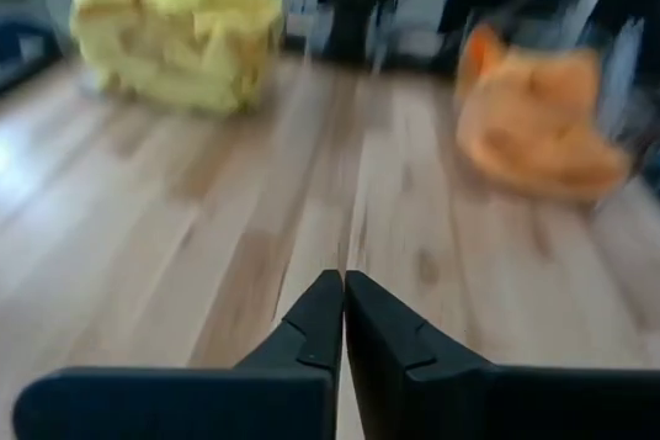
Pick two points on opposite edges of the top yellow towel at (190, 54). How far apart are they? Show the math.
Actual span ≈ 21.0 cm
Edges: (83, 54), (272, 54)
Span in the image = 272 - 83 = 189 px
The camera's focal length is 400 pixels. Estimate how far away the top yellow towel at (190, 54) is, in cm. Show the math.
Depth = focal length * actual span / span in the image = 400 * 21.0 / 189 = 44.4 cm
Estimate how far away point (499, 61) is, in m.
0.439
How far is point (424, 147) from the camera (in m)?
0.462
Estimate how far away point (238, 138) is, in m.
0.438
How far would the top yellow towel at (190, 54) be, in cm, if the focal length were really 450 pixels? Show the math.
Depth = focal length * actual span / span in the image = 450 * 21.0 / 189 = 50.0 cm
